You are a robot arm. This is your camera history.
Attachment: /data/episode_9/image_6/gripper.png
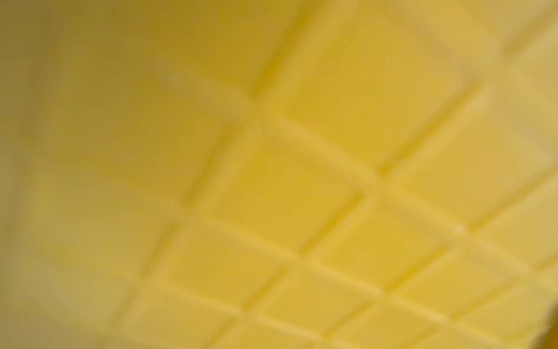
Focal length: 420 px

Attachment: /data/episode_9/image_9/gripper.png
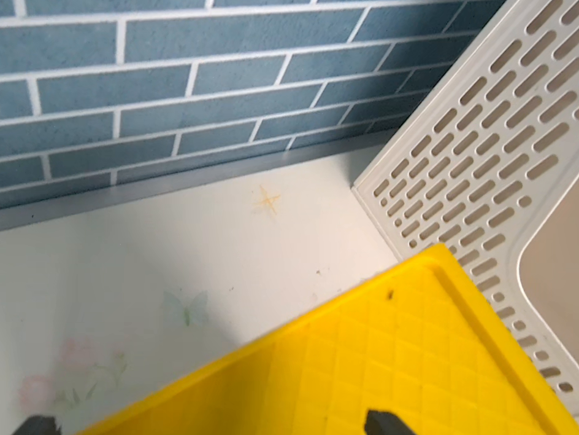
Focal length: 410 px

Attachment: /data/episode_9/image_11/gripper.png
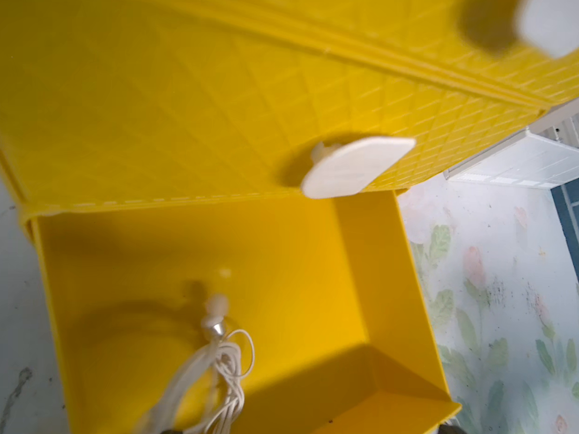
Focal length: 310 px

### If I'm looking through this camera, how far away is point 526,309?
0.374 m.

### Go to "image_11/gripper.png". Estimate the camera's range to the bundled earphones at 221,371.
0.162 m.

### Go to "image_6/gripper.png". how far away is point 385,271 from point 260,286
0.015 m.

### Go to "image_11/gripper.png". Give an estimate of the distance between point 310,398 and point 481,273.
0.265 m.

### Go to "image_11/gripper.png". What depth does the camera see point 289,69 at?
0.066 m.

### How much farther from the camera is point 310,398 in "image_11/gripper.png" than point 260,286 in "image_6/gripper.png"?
0.141 m.

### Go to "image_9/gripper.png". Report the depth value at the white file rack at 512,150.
0.357 m.

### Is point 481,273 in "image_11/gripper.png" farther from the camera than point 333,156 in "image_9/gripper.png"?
No.

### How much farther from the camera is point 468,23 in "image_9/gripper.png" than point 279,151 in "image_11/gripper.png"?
0.375 m.

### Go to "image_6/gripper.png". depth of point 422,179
0.043 m.

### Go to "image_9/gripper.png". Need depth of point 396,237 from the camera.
0.466 m.

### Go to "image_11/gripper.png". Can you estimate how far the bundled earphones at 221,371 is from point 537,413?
0.384 m.

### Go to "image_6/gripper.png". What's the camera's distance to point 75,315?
0.051 m.

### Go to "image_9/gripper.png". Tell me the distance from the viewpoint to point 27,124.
0.282 m.

